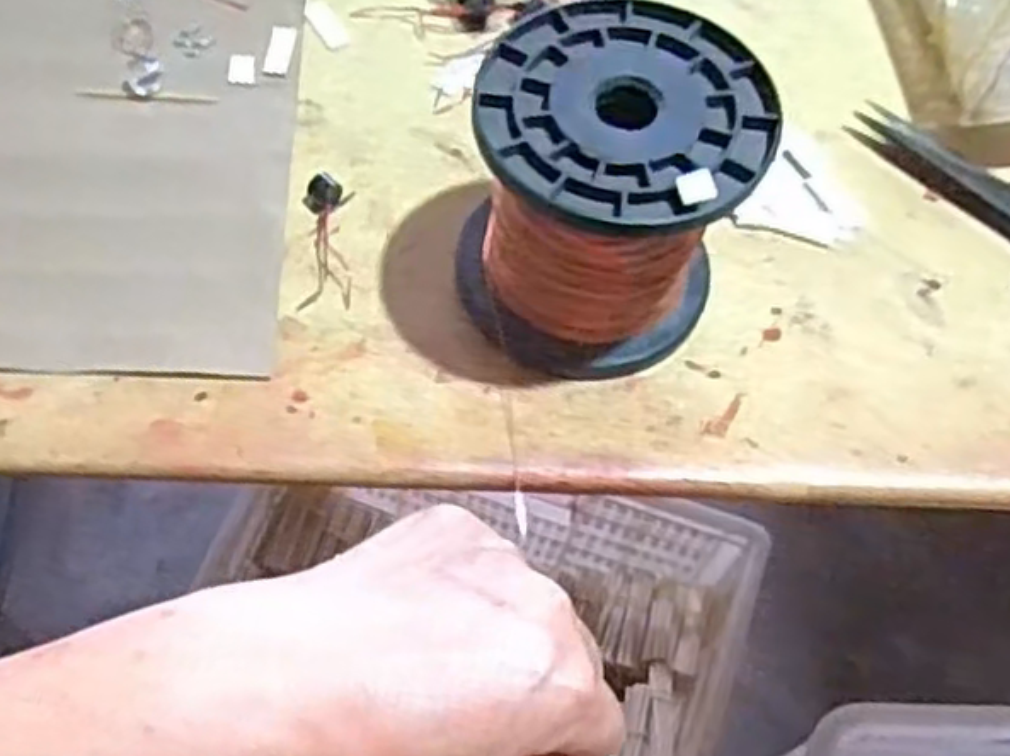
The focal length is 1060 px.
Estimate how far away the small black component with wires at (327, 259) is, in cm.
42.2
